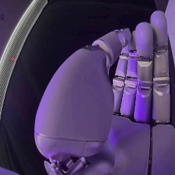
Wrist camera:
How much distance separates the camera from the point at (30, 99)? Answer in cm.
~77.6 cm
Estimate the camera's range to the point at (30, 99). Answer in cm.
~77.6 cm
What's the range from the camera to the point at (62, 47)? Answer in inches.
~29.5 in
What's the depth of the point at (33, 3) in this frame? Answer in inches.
~43.5 in
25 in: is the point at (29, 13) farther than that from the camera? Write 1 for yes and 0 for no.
1
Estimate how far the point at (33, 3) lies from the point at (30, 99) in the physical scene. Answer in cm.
~131.8 cm
